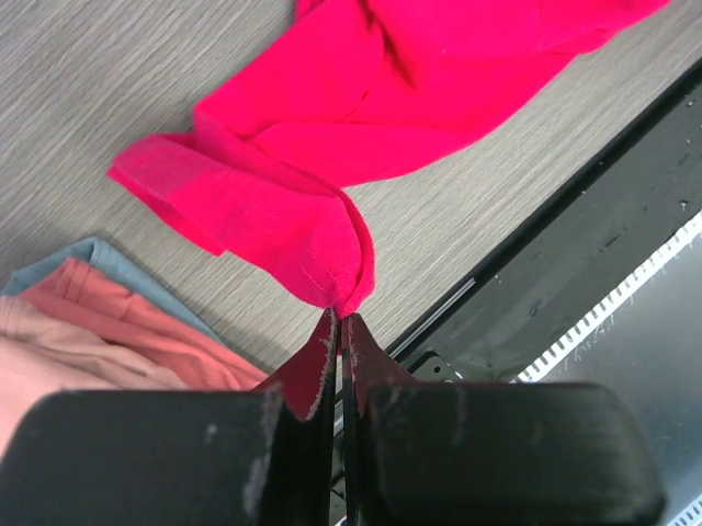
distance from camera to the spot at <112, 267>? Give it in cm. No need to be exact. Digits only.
29
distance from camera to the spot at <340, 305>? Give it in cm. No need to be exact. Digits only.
14
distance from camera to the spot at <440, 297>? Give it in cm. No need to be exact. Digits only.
37
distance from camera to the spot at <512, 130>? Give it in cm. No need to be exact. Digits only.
35
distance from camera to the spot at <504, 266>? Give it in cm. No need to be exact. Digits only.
38
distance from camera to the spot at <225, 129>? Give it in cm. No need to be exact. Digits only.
25
